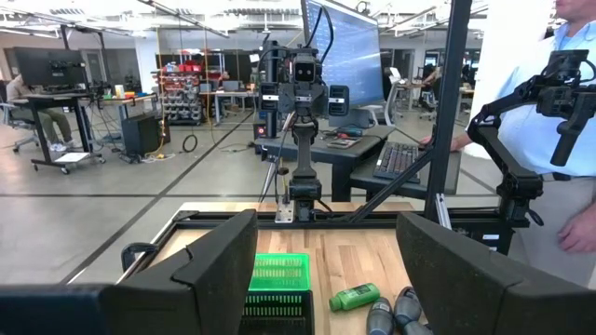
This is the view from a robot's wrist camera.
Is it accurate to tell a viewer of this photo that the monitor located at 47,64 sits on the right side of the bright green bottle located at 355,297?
no
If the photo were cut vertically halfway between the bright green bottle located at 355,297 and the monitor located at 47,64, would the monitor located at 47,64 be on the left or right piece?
left
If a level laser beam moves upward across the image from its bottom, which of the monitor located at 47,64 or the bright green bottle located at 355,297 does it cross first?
the bright green bottle
